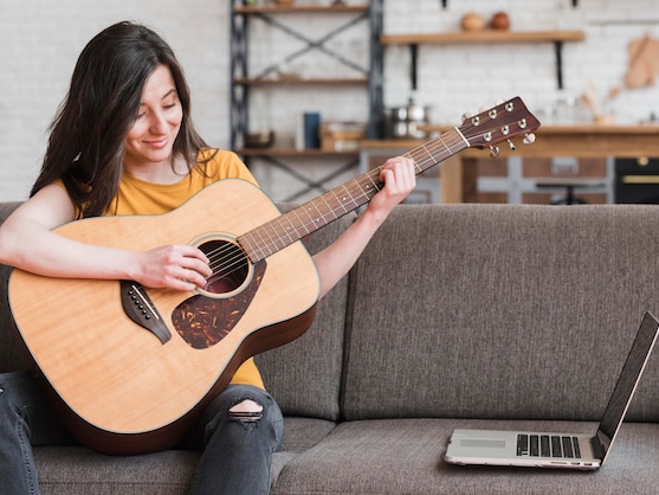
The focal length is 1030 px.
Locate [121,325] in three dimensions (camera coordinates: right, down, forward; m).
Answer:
(-0.36, 0.13, 1.79)

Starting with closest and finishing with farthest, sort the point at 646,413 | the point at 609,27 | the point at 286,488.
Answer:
the point at 286,488
the point at 646,413
the point at 609,27

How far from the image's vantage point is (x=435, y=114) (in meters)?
6.60

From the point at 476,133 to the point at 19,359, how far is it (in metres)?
1.13

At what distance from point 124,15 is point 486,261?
5266 mm

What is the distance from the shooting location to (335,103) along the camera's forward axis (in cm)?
674

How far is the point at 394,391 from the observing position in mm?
2166

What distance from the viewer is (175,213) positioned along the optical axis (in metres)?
1.92

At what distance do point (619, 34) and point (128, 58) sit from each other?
198 inches

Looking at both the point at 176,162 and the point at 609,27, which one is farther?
the point at 609,27

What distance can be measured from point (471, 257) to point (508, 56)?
15.1ft

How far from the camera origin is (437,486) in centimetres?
167

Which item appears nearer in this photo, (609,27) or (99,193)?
(99,193)

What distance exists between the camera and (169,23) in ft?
22.3

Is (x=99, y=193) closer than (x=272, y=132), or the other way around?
(x=99, y=193)

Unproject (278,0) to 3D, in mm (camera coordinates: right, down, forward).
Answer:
(-325, -1575, 6606)

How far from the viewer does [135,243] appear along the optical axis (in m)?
1.88

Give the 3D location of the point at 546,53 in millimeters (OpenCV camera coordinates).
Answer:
(1360, -1215, 6517)

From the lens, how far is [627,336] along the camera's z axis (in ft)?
6.85

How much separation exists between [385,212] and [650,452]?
0.64 m

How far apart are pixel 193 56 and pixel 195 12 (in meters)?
0.29

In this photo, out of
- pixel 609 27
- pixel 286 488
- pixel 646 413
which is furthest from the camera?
pixel 609 27

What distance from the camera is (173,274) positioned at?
1.77 meters
